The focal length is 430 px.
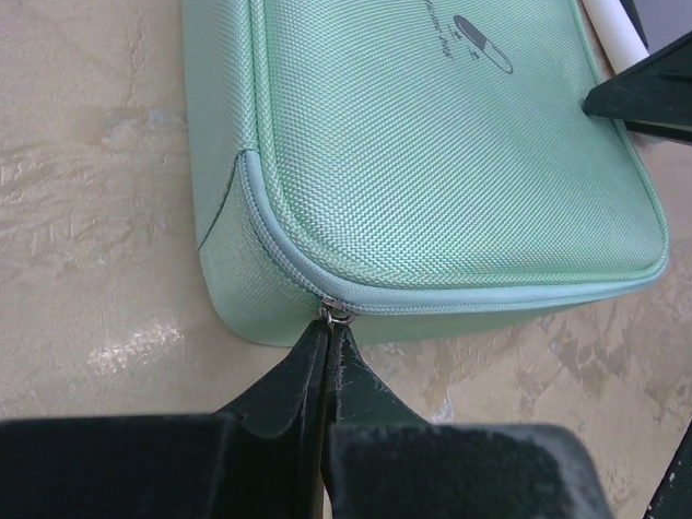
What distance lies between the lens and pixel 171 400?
0.570ft

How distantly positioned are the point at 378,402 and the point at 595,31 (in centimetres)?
59.1

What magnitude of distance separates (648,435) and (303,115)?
13.32 inches

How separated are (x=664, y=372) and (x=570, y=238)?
0.26m

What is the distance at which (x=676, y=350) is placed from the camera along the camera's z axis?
0.36 meters

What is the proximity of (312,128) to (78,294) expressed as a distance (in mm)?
118

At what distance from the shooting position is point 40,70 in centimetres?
19.5

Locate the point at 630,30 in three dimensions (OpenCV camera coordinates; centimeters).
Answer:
(31.8, -25.7, 46.7)

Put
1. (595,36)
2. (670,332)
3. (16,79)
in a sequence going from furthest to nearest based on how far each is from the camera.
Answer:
(595,36), (670,332), (16,79)

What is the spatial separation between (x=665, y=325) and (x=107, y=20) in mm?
462

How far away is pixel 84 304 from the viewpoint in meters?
0.17

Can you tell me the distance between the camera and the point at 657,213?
0.716 feet

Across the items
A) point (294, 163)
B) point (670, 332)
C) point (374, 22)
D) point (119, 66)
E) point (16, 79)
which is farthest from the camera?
point (670, 332)

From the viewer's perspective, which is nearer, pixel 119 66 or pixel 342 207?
pixel 342 207

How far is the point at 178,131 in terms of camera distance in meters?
0.21

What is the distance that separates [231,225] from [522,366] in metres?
0.21

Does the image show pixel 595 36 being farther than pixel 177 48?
Yes

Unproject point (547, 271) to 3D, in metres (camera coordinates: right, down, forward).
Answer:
(0.077, 0.005, 0.161)

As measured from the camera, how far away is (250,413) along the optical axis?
75 millimetres

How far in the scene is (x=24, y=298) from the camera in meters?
0.16

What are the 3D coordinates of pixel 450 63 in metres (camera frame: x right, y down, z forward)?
(0.046, -0.085, 0.184)

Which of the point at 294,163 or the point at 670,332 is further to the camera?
the point at 670,332

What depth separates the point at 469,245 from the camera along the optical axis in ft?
0.48
